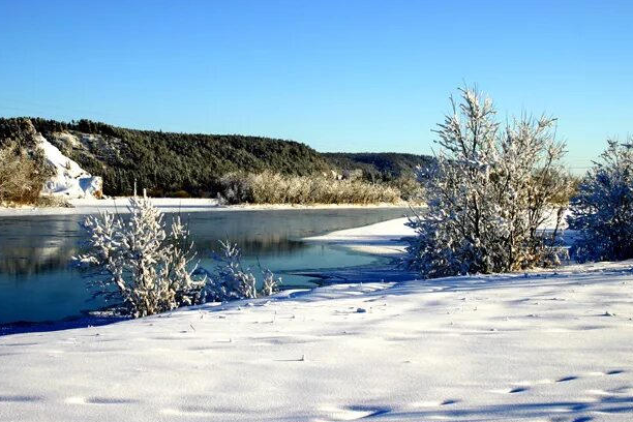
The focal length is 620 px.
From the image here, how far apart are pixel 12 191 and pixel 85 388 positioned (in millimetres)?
47249

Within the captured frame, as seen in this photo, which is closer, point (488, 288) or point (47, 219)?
point (488, 288)

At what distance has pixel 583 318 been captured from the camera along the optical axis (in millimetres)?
6393

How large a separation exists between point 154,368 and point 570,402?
9.09 ft

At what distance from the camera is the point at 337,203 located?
74.1 metres

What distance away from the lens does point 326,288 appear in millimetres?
10202

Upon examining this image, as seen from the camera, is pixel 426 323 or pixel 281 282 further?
pixel 281 282

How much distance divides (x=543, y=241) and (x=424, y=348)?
8897mm

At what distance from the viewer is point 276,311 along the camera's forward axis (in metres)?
7.74

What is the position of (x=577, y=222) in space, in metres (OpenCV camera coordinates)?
(6.44, 0.29, 15.76)

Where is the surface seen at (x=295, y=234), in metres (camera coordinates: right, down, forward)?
(-0.99, 1.07, 28.94)

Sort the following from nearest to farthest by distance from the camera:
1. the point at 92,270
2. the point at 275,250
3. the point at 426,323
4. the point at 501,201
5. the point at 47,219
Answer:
the point at 426,323, the point at 501,201, the point at 92,270, the point at 275,250, the point at 47,219

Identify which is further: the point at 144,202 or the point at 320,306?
the point at 144,202

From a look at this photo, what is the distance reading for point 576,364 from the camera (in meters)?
4.62

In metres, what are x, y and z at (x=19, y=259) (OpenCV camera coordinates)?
(-8.56, 1.39, 17.66)

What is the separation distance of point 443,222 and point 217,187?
64.9 meters

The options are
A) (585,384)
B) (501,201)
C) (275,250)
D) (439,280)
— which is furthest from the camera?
(275,250)

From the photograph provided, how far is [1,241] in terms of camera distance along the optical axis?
22392mm

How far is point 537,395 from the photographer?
3.85m

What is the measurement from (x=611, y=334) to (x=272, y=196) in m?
60.0

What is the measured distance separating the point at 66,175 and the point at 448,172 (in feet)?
185

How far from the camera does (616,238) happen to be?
15.4m

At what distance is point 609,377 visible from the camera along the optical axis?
425 cm
